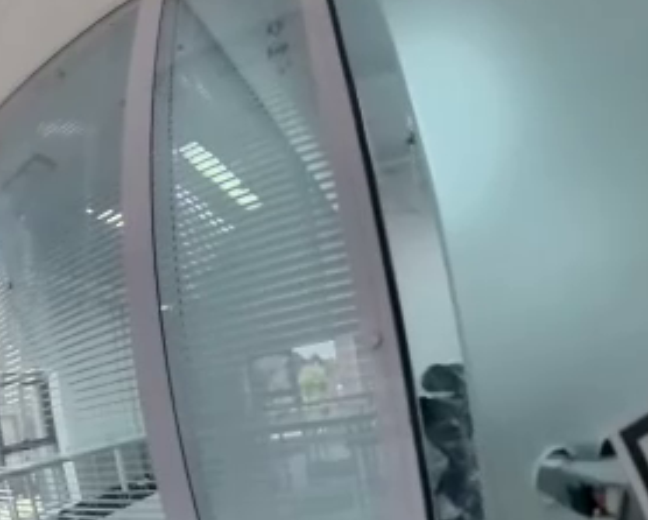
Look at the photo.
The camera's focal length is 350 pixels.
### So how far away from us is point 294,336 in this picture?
21.4 in

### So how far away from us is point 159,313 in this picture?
24.2 in

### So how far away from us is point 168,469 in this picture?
20.6 in

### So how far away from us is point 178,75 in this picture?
30.3 in

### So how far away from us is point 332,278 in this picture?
21.7 in

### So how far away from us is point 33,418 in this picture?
26.7 in

